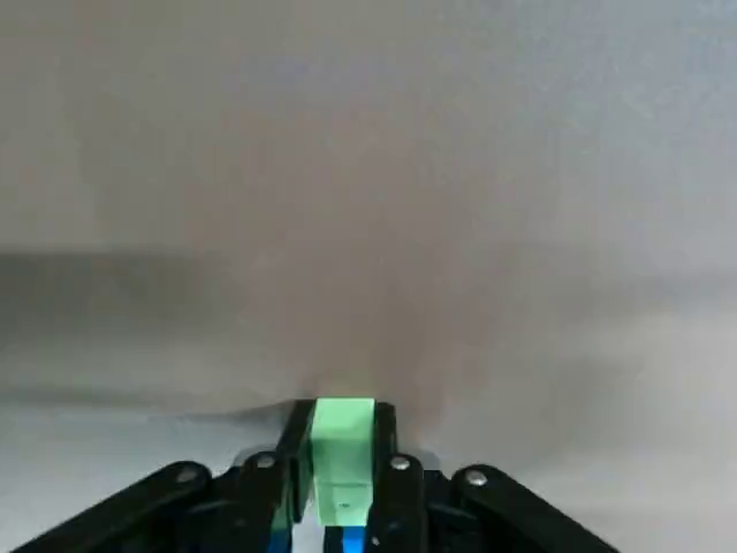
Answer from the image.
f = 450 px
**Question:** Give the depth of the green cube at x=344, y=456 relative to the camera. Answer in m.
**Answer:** 0.139 metres

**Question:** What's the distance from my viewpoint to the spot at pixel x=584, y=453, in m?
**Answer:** 0.158 metres

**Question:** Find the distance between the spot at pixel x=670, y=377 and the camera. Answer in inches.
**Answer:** 5.8 inches

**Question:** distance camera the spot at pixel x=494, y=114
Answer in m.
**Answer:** 0.117 metres

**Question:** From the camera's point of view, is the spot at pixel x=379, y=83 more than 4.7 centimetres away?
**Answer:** Yes

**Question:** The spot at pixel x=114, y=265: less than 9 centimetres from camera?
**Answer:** No

